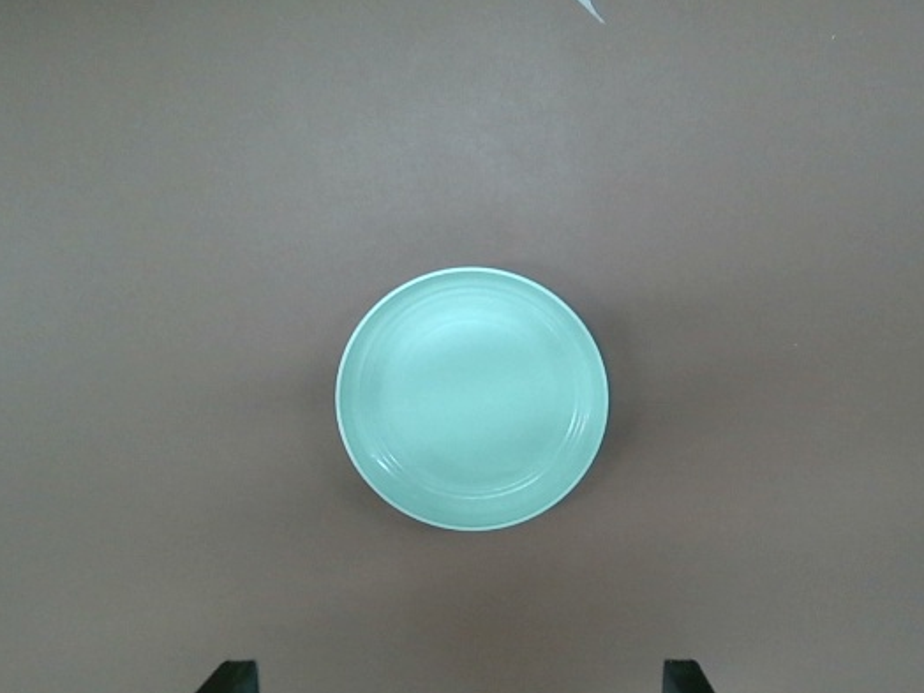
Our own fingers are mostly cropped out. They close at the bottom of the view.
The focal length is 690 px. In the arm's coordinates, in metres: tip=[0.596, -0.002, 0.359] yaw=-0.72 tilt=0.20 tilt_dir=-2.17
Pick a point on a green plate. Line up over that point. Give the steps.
Green plate: at (471, 381)
Spot straight below the gripper: (479, 361)
Gap right in the image: about -0.006 m
Gap up in the image: about -0.016 m
Image right, in the arm's axes = (cos(yaw), sin(yaw)) = (cos(-0.72), sin(-0.72)) = (0.752, -0.659)
Image up, in the arm's axes = (-sin(yaw), cos(yaw)) = (0.659, 0.752)
Move = gap right * image right + gap up * image up = -0.006 * (0.752, -0.659) + (-0.016) * (0.659, 0.752) = (-0.015, -0.008) m
Target = tip + move = (0.596, -0.002) + (-0.015, -0.008) = (0.581, -0.010) m
Distance to move = sqrt((-0.015)^2 + (-0.008)^2) = 0.017 m
Lined up before the move (within 0.02 m)? 0.017 < 0.02, so yes
